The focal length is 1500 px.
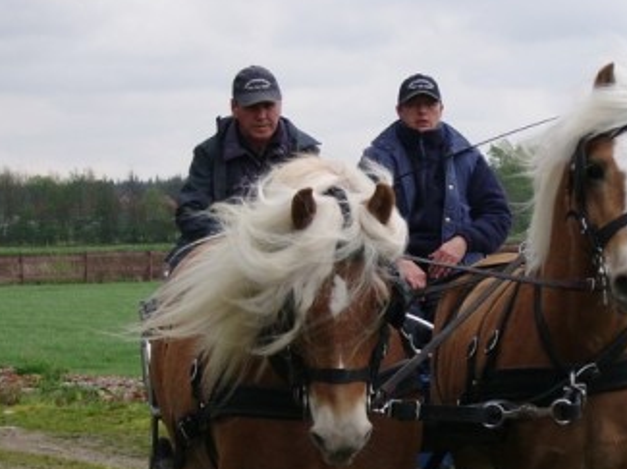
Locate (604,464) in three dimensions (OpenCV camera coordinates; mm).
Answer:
(1018, 802, 5182)

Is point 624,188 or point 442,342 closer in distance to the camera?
point 624,188

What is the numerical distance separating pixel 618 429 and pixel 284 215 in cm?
139

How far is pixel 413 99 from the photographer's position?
698 centimetres

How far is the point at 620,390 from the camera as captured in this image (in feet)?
17.0

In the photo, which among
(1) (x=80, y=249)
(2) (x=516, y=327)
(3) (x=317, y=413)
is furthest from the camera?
(1) (x=80, y=249)

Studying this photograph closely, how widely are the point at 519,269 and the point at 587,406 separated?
0.93m

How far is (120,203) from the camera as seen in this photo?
72.0 m

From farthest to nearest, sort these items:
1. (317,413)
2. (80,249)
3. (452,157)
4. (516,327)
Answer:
(80,249)
(452,157)
(516,327)
(317,413)

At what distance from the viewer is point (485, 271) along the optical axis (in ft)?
19.0

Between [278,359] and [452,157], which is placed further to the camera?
[452,157]

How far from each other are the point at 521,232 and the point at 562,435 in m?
2.13

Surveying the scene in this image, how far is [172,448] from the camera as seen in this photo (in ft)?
22.0

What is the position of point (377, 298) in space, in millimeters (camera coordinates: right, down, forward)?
(207, 207, 4874)

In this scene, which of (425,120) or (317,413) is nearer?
(317,413)

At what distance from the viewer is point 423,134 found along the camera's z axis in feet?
23.2

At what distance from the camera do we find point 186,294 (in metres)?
5.35

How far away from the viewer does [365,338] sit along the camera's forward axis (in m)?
4.78

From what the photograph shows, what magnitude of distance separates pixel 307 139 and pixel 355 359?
7.77ft

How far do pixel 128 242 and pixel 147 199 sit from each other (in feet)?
18.5

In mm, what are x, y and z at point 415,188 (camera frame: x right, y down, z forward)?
(483, -218, 7079)

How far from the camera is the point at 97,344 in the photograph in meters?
26.1

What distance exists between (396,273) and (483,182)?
228 centimetres
